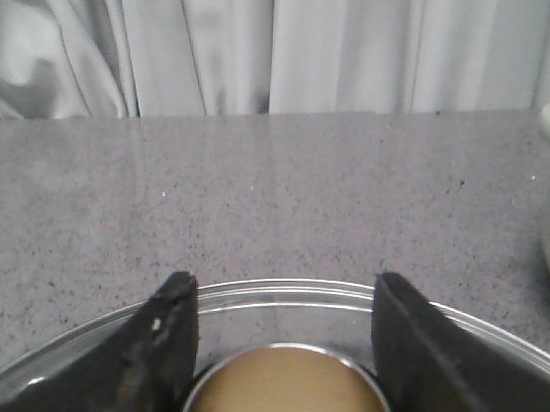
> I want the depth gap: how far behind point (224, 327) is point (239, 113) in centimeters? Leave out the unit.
36.2
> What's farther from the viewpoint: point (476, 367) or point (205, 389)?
point (205, 389)
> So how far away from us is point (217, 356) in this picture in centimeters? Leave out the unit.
19.8
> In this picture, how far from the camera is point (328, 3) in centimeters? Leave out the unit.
53.9
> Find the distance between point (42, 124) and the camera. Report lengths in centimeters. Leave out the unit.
57.1
